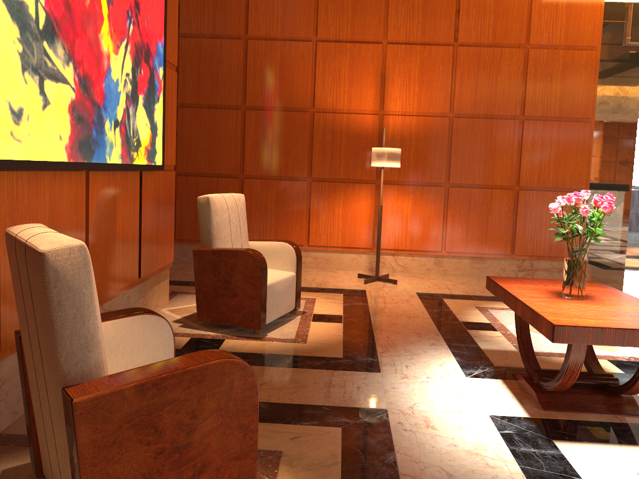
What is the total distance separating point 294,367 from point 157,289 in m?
1.58

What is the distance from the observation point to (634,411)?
284 cm

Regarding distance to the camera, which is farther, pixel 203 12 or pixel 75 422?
pixel 203 12

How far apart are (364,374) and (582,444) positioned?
1.19m

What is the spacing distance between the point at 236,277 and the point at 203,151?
2.97 metres

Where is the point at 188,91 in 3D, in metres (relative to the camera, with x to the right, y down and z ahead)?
(-1.53, -1.46, 6.45)

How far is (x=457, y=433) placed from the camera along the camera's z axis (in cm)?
254

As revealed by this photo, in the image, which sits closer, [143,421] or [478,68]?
[143,421]

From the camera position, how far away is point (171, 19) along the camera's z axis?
4308 millimetres

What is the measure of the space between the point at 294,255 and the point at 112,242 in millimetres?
1505

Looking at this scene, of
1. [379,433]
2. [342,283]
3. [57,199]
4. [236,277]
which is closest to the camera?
[379,433]

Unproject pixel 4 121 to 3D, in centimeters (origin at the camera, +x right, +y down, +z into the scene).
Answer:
(-122, -37, 215)

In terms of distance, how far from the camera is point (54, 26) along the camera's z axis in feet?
8.14

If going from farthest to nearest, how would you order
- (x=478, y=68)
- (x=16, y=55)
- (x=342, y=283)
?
(x=478, y=68), (x=342, y=283), (x=16, y=55)

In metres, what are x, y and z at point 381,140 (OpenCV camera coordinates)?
(0.72, -0.90, 6.42)

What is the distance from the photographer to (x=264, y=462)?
2221 millimetres

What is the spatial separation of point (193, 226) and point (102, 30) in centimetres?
380

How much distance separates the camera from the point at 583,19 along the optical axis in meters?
6.19

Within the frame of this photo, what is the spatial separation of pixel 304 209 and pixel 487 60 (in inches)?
106

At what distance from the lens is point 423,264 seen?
6.55 metres

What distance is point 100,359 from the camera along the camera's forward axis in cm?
155

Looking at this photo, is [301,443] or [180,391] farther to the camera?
[301,443]

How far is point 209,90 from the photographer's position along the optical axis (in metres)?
6.44
